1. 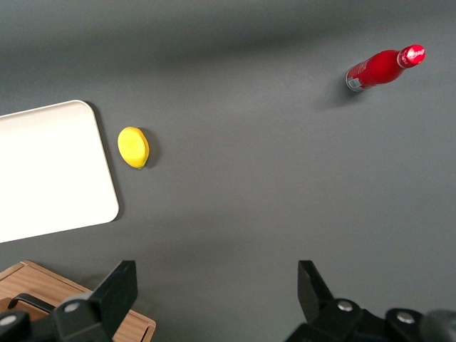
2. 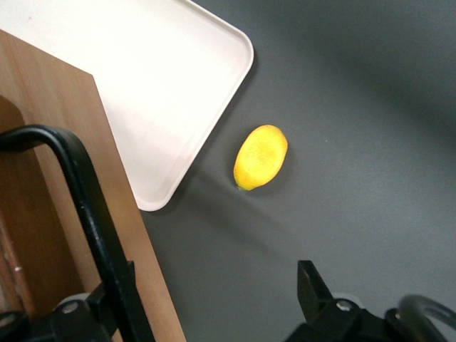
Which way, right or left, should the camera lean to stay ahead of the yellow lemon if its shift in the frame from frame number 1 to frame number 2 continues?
right

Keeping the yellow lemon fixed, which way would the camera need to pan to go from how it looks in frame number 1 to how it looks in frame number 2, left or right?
left

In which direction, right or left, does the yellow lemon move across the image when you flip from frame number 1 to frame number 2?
right

